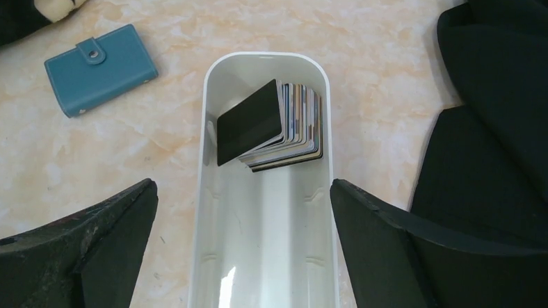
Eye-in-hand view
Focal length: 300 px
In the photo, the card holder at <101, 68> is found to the left of the gripper.
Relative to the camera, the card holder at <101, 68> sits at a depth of 0.321 m.
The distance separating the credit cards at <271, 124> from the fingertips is 0.112 m.
